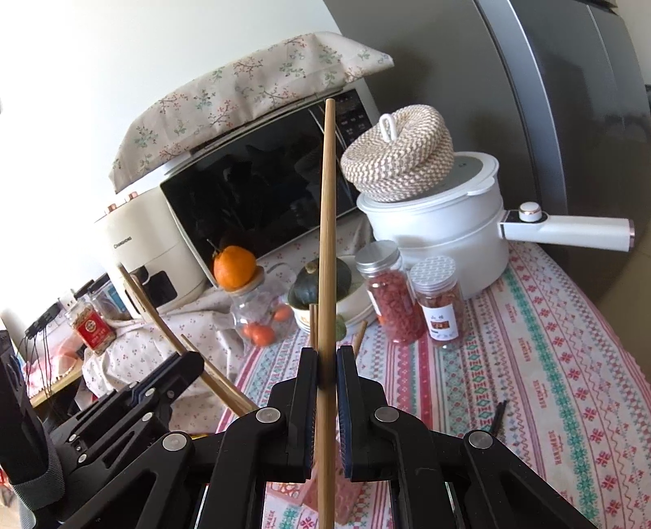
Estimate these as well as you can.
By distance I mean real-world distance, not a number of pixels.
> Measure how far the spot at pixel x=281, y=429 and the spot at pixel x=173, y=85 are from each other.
101.4 centimetres
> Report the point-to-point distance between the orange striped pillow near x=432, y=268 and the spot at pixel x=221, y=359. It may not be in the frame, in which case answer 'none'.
none
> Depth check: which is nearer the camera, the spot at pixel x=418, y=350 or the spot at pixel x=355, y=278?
The spot at pixel x=418, y=350
